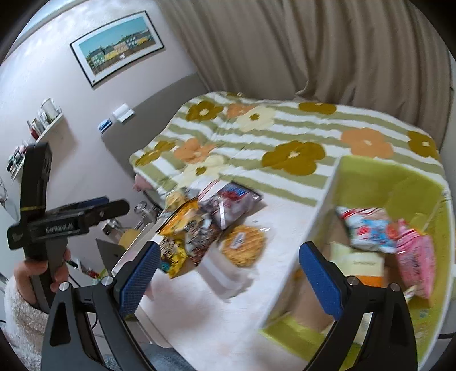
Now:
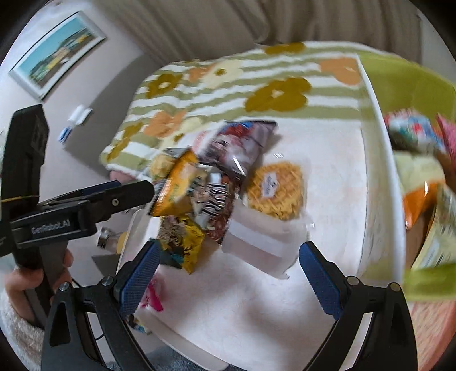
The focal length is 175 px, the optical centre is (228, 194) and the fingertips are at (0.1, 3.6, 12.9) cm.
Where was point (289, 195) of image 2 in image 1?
[247, 251]
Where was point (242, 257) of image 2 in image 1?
[205, 280]
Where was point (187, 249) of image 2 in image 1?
[174, 262]
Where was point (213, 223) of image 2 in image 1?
[196, 252]
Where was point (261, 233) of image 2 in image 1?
[219, 270]
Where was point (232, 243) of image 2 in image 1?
[201, 269]
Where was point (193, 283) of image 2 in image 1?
[170, 286]
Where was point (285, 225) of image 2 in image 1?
[237, 269]
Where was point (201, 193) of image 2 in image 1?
[193, 232]
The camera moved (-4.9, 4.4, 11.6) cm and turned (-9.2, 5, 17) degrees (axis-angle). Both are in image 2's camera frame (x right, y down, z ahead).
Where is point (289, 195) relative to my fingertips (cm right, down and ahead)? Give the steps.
In image 1: (247, 251)
Lens distortion: small
Corrected for the turn = (247, 251) rotated by (9.2, -5, -17) degrees = (243, 216)
Disparity in x = 243 - 289 = -46 px
Pixels from centre = 243 - 228 = 15 px
Depth = (focal length · move right - pixels from centre · move ahead) / disparity = (175 · (-4.9) - 15 · 11.6) / (-46) = (-857.5 - 174) / (-46) = -1031.5 / (-46) = 22.4 cm
Right of the camera ≈ 8.1 cm
Down from the camera ≈ 0.0 cm
Offset = (right, down, depth) - fingertips = (8.1, 0.0, 22.4) - (0.1, 3.6, 12.9) = (8.0, -3.6, 9.5) cm
Between the fingers? no
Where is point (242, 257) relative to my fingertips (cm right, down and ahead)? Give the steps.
In image 1: (205, 280)
Lens distortion: small
Corrected for the turn = (205, 280) rotated by (9.2, -5, -17) degrees = (212, 253)
Disparity in x = 212 - 242 = -30 px
Pixels from centre = 212 - 228 = -16 px
Depth = (focal length · move right - pixels from centre · move ahead) / disparity = (175 · (-4.9) - (-16) · 11.6) / (-30) = (-857.5 - (-185.6)) / (-30) = -671.9 / (-30) = 22.4 cm
Right of the camera ≈ 1.9 cm
Down from the camera ≈ 8.4 cm
Offset = (right, down, depth) - fingertips = (1.9, 8.4, 22.4) - (0.1, 3.6, 12.9) = (1.8, 4.8, 9.5) cm
Between the fingers? no
